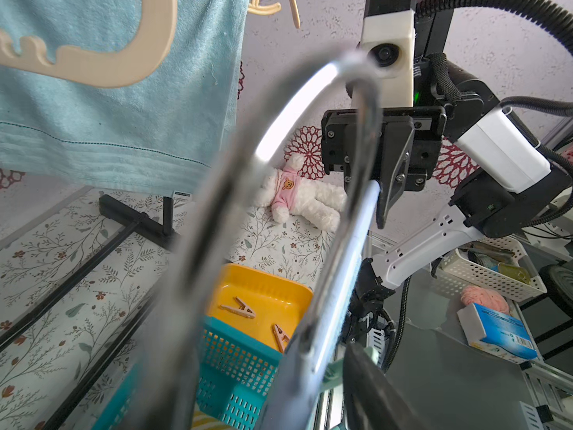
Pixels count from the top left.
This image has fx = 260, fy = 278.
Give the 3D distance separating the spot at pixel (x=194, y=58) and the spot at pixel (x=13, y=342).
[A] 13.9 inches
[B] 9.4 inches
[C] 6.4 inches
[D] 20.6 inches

D

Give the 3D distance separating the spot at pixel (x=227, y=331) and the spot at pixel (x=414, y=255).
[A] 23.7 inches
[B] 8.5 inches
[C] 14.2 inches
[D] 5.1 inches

C

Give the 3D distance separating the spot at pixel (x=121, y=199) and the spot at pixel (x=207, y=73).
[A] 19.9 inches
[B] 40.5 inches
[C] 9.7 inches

A

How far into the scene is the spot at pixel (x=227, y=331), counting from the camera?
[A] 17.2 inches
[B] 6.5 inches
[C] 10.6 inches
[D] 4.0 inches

A

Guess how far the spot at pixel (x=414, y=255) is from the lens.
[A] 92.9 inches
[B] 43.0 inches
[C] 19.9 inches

C

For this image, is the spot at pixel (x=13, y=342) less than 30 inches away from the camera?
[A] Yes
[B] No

A

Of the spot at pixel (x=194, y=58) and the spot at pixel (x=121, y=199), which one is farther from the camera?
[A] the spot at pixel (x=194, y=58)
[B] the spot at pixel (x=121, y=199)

B

